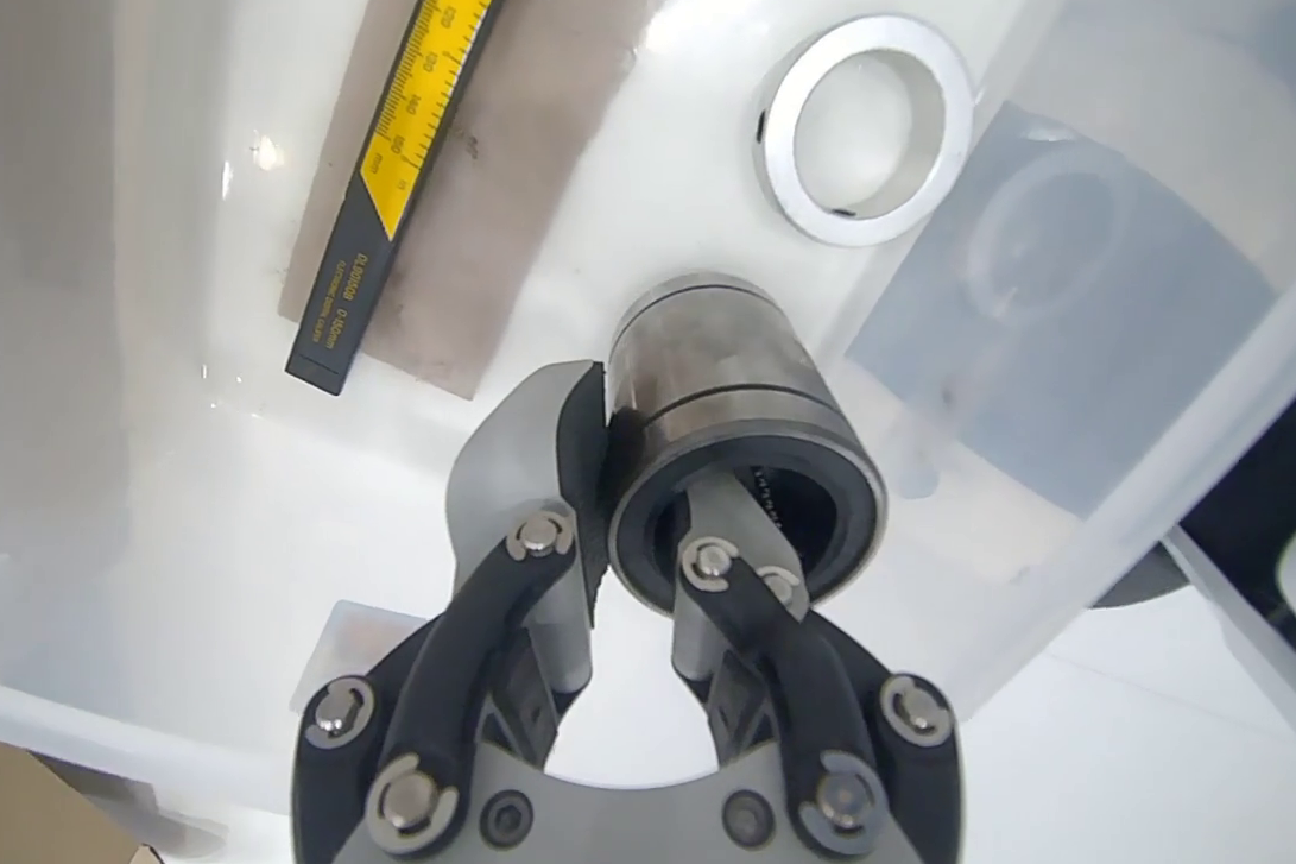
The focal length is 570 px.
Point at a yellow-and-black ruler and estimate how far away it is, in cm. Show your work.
Location: (449, 35)
Edge pixels: (394, 57), (465, 88)
Apparent size = √((465 - 394)² + (88 - 57)²) = 77 px
Real size ≈ 1.7 cm
Distance = focal length × real size / apparent size = 570 × 1.7 / 77 = 12.6 cm
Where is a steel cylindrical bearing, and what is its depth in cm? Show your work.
Location: (747, 417)
Edge pixels: (609, 446), (853, 430)
Apparent size = √((853 - 609)² + (446 - 430)²) = 245 px
Real size ≈ 5.1 cm
Distance = focal length × real size / apparent size = 570 × 5.1 / 245 = 11.9 cm
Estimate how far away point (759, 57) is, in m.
0.133
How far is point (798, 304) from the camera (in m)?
0.164
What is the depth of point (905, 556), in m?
0.219
